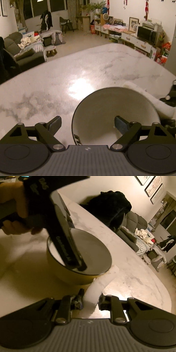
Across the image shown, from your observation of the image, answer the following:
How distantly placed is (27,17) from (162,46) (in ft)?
16.33

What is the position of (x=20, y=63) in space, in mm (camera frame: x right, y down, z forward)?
(-717, -272, 877)

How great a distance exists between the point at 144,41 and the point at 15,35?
124.93 inches

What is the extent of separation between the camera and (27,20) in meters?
3.07

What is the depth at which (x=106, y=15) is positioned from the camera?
95.88 inches

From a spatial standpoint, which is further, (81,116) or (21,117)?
(21,117)

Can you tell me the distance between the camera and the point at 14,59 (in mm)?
717

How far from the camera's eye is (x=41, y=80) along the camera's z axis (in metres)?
0.28

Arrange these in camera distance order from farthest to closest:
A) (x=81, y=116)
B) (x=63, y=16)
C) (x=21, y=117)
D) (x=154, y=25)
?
1. (x=63, y=16)
2. (x=154, y=25)
3. (x=21, y=117)
4. (x=81, y=116)

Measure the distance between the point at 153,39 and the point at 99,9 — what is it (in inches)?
80.07

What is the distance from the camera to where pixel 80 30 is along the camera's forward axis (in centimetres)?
381.9

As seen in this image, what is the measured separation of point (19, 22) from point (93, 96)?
193.75 inches

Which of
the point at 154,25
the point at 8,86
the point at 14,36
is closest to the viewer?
the point at 8,86

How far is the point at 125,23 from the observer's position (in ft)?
6.90

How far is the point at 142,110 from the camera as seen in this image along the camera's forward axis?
121 millimetres

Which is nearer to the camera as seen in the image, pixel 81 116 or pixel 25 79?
pixel 81 116

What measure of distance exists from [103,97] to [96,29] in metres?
3.45

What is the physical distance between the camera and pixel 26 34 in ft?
7.55

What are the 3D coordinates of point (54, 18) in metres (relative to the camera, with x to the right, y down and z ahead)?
(-1.472, -3.152, 3.540)

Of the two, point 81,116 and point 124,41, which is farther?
point 124,41

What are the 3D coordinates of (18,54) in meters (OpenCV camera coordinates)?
(-0.813, -0.407, 0.922)

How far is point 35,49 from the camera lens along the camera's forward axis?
63.55 inches

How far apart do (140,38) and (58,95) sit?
7.037ft
